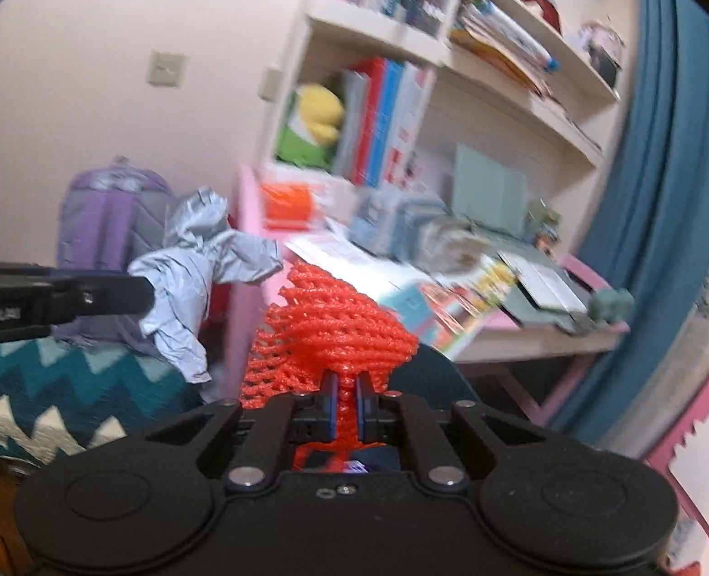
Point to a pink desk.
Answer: (537, 336)
